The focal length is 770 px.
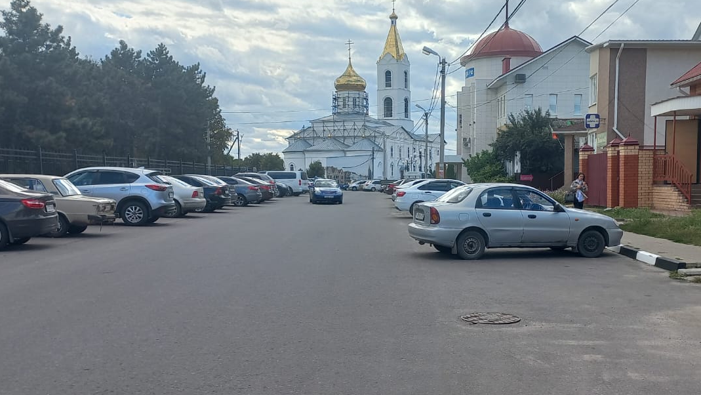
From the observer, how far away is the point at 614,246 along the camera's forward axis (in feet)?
48.6

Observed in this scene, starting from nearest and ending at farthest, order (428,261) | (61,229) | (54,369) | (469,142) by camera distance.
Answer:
(54,369) < (428,261) < (61,229) < (469,142)

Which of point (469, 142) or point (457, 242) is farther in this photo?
point (469, 142)

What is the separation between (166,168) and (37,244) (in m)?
31.7

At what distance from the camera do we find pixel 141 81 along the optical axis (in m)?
57.2

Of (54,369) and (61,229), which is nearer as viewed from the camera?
(54,369)

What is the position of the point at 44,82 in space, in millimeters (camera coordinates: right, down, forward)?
(-15094, -5671, 39870)

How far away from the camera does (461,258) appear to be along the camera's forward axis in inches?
559

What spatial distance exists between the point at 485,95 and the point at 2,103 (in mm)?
39690

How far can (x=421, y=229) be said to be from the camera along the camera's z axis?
14424 mm

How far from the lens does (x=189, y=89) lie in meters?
60.9

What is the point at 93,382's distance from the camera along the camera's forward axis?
237 inches

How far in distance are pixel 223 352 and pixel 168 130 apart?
53.3 metres

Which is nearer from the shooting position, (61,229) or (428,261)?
(428,261)

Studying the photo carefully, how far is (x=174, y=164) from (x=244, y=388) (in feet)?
154

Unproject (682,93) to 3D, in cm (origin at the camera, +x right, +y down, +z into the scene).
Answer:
(1382, -435, 3109)

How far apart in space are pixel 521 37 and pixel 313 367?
6283 centimetres

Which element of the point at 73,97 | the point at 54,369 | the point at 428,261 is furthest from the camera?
the point at 73,97

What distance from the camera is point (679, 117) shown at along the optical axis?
27053 mm

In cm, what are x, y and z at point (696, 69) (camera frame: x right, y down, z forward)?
(1249, -462, 2692)

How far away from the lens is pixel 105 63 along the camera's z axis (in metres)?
57.0

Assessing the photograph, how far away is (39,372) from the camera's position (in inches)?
248

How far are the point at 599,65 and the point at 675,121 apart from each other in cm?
1064
